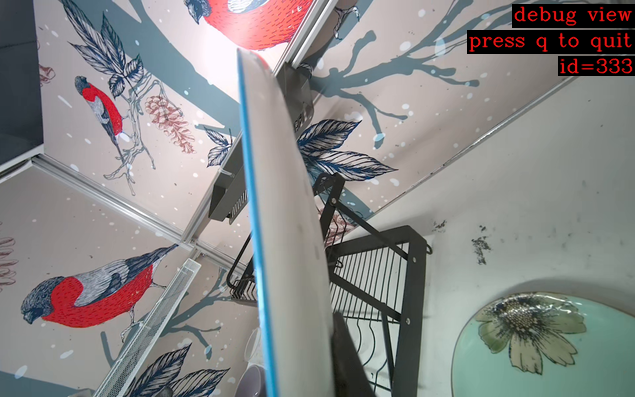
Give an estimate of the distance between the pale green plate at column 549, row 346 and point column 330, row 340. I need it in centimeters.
32.0
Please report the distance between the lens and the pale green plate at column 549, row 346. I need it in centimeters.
23.8
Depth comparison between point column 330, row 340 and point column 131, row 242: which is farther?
point column 131, row 242
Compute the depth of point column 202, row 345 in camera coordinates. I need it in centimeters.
79.7
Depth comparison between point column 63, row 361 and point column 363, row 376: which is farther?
point column 63, row 361
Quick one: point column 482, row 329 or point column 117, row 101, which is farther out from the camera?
point column 117, row 101
